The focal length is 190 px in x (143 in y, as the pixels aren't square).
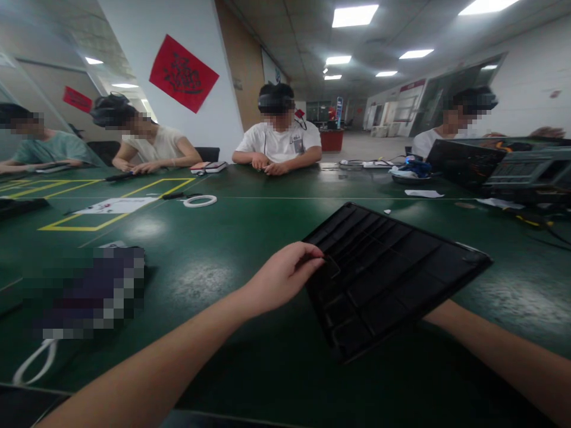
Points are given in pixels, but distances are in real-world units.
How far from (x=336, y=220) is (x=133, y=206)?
2.451ft

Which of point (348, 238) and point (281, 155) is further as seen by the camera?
point (281, 155)

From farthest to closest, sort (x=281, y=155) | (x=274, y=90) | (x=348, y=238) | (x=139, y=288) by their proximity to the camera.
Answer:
(x=281, y=155)
(x=274, y=90)
(x=139, y=288)
(x=348, y=238)

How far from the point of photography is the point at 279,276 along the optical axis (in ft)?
0.694

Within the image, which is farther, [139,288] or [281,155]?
[281,155]

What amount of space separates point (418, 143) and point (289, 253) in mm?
1625

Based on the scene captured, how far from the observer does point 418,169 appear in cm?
70.9

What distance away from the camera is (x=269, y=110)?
1009 millimetres

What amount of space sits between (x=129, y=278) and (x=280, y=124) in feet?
3.840

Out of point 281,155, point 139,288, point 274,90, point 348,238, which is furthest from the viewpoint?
point 281,155

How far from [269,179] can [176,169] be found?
2.525 ft

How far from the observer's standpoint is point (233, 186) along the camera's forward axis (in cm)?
86.8

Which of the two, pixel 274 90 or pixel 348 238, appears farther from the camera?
pixel 274 90

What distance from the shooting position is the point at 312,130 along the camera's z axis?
3.818 ft

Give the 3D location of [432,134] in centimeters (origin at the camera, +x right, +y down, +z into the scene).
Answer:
(103.5, -74.5, 125.1)

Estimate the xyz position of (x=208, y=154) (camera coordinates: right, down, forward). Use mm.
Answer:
(-612, -630, 1500)

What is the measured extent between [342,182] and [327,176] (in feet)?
0.373

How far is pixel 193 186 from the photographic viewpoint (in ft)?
2.784

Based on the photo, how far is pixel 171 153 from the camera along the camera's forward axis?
1.314 m

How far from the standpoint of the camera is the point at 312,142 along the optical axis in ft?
3.775

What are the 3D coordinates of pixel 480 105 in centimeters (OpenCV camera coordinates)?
(109.2, -81.0, 98.2)

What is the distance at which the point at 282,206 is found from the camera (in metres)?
0.669

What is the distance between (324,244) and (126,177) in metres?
1.338
